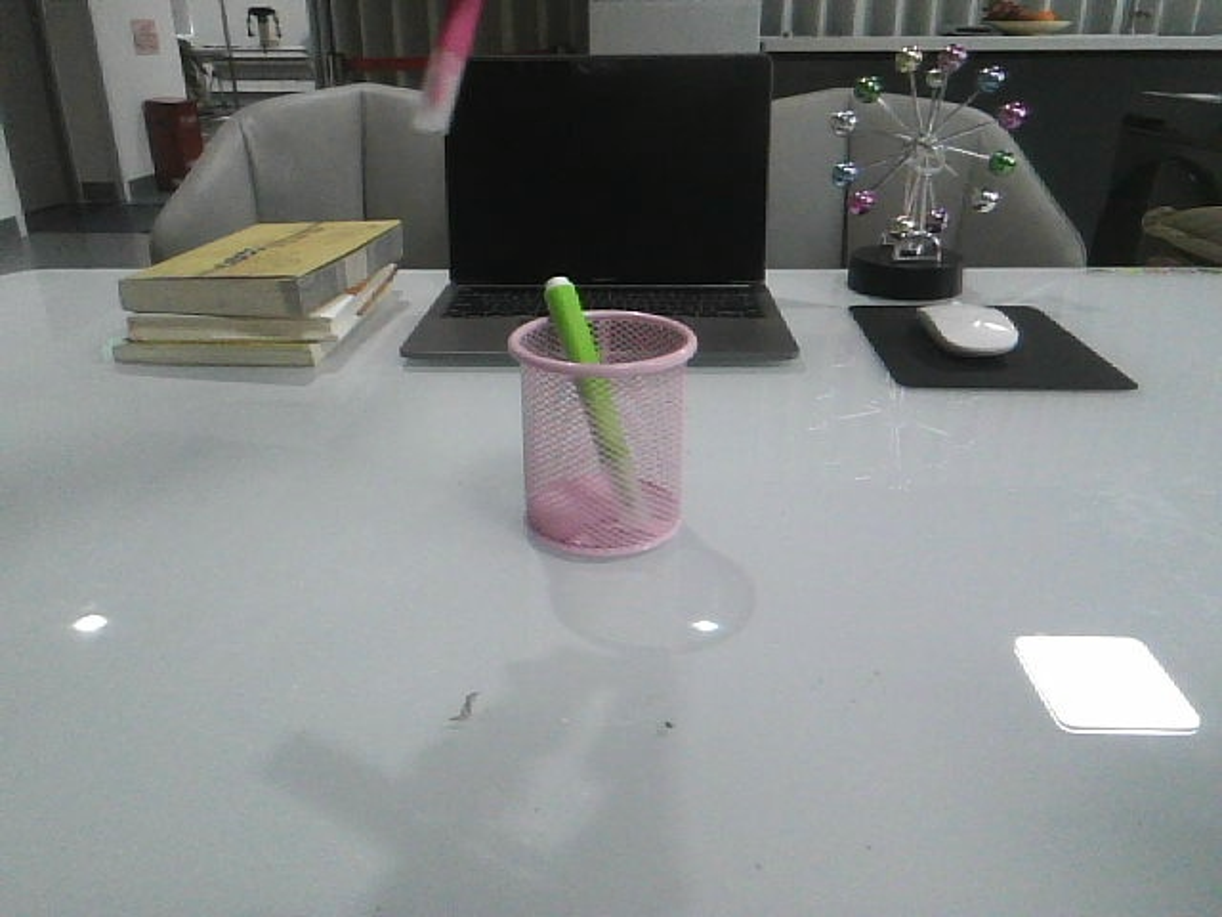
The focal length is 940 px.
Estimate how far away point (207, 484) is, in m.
0.537
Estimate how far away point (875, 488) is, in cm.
52.1
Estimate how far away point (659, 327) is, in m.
0.476
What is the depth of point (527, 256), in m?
0.892
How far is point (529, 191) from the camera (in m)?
0.881
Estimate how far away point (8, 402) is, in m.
0.657
